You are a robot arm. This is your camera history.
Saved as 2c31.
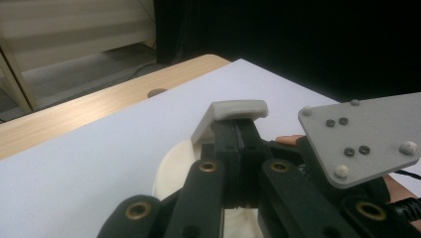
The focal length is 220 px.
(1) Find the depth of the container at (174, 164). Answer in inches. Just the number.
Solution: 5
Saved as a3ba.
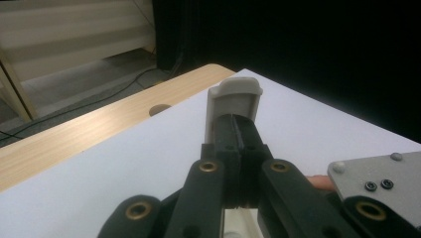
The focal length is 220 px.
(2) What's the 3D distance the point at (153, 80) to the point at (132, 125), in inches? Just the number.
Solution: 55
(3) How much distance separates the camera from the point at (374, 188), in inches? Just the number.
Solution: 4
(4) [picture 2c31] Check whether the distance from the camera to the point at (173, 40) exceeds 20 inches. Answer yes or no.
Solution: yes
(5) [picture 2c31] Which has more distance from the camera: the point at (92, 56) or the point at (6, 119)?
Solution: point at (92, 56)
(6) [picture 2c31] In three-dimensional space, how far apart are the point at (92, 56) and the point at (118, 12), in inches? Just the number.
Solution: 24
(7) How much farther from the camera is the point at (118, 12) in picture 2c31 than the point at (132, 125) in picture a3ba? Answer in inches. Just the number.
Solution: 39
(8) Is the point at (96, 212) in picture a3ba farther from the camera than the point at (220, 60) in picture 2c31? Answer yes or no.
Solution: no
